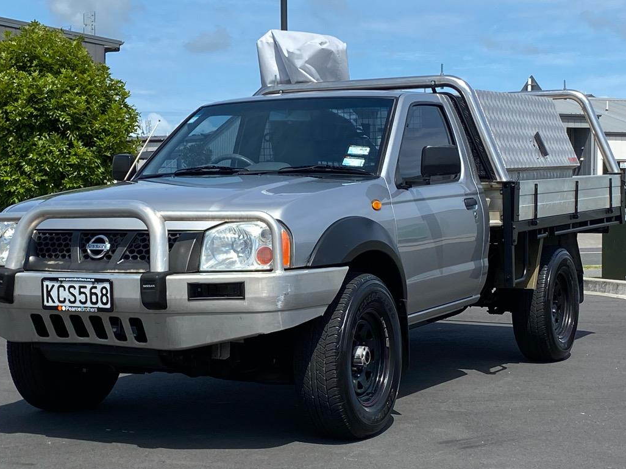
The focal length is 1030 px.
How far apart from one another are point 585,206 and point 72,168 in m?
11.4

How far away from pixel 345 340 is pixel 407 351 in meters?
0.91

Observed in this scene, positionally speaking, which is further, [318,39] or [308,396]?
[318,39]

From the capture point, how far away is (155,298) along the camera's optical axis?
490 cm

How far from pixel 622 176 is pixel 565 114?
28569mm

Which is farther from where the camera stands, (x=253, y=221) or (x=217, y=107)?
(x=217, y=107)

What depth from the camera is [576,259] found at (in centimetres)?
904

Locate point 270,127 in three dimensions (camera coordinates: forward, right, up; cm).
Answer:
(667, -28, 69)

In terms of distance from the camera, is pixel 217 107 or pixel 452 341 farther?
pixel 452 341

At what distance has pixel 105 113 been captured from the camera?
18836 millimetres

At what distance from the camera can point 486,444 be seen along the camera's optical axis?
5513 millimetres

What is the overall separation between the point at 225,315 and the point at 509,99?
4.23 m

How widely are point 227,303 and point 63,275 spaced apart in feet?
2.85

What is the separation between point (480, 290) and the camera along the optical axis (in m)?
7.46

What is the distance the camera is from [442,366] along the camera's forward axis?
26.9 ft

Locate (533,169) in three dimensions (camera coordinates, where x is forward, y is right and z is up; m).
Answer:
(8.42, 1.79, 0.53)

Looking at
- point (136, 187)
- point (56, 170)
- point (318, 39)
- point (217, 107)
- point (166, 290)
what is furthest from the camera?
point (56, 170)

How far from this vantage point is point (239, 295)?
496 centimetres

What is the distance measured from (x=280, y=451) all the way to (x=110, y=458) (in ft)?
2.86

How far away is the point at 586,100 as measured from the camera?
31.7 ft

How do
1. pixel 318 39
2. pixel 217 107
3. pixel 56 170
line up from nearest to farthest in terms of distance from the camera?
pixel 217 107
pixel 318 39
pixel 56 170

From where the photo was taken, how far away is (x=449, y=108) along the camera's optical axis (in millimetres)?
7311

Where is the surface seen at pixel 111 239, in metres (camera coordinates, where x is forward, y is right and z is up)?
(5.21, -1.02, -0.03)
